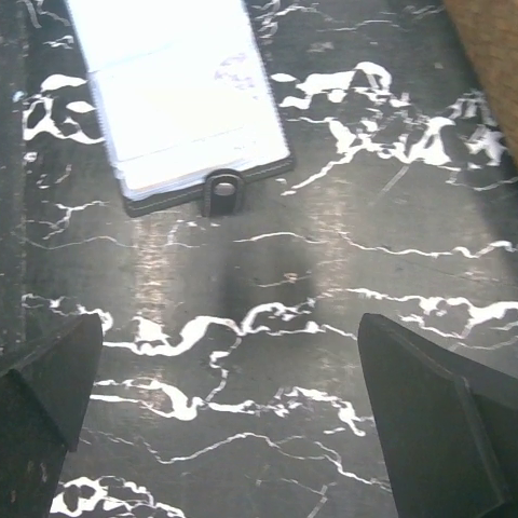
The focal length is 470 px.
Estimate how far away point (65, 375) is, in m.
0.113
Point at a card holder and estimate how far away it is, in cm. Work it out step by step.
Location: (177, 87)
Opposite edges: (99, 120), (264, 71)
Apparent size = √((264 − 99)² + (120 − 71)²) = 172 px
Physical size ≈ 9.7 cm
Distance = focal length × physical size ÷ apparent size = 470 × 9.7 ÷ 172 = 26.5 cm
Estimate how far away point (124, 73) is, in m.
0.263
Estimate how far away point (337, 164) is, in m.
0.271
